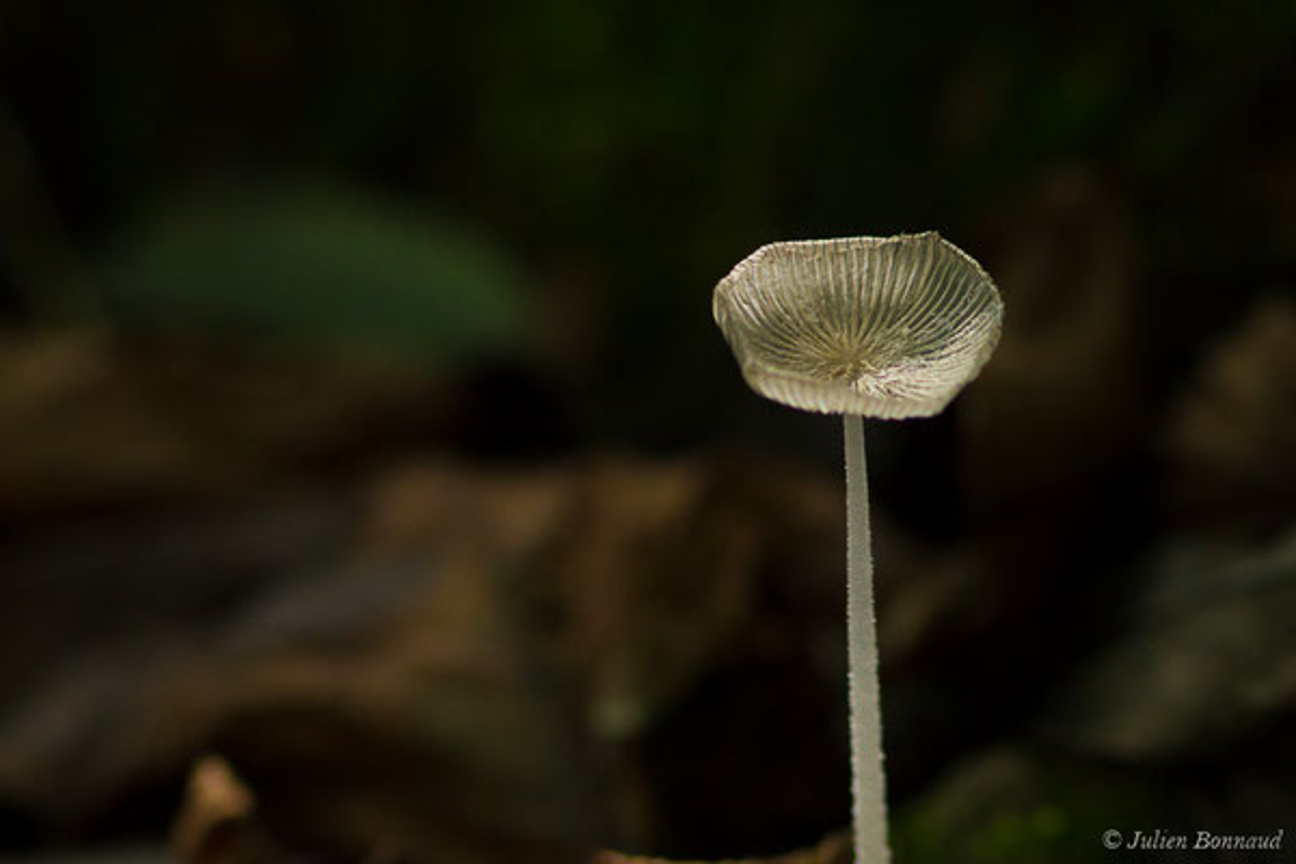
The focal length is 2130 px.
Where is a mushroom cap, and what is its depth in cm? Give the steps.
Location: (860, 322)
Edges: (716, 320), (999, 325)
Size in the image = √((999 − 716)² + (325 − 320)²) = 283 px
Actual size ≈ 1.8 cm
Distance = focal length × actual size ÷ size in the image = 2130 × 1.8 ÷ 283 = 13.5 cm
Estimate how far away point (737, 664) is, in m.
0.20
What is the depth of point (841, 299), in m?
0.14
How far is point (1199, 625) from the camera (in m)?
0.18
